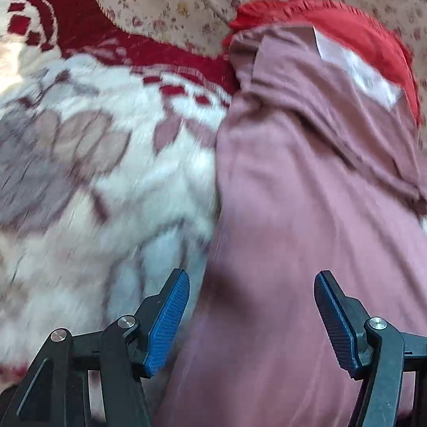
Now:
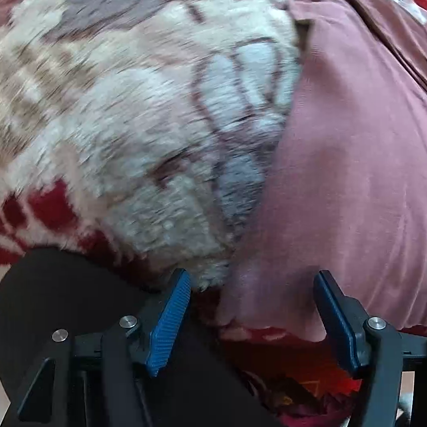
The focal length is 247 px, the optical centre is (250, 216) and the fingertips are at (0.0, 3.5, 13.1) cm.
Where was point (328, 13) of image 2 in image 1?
[259, 155]
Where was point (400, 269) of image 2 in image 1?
[313, 411]
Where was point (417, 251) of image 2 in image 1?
[333, 393]
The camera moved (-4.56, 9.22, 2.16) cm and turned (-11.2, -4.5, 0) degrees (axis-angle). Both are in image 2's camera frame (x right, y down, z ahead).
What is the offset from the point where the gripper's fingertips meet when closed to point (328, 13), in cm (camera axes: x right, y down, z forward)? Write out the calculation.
In image 1: (259, 155)
Lens distortion: too large to triangulate
Estimated depth ≈ 15.2 cm
Right of the camera ≈ 6.7 cm
Down from the camera ≈ -17.6 cm
Offset = (right, down, depth) - fingertips = (6.7, -17.6, 15.2) - (0.0, 3.5, 13.1) = (6.7, -21.1, 2.1) cm
Between the fingers? no
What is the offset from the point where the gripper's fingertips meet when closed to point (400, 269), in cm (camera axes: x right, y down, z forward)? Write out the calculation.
In image 1: (313, 411)
Lens distortion: too large to triangulate
Estimated depth ≈ 15.0 cm
Right of the camera ≈ 10.6 cm
Down from the camera ≈ 3.8 cm
Offset = (right, down, depth) - fingertips = (10.6, 3.8, 15.0) - (0.0, 3.5, 13.1) = (10.6, 0.3, 1.9) cm
Between the fingers? no
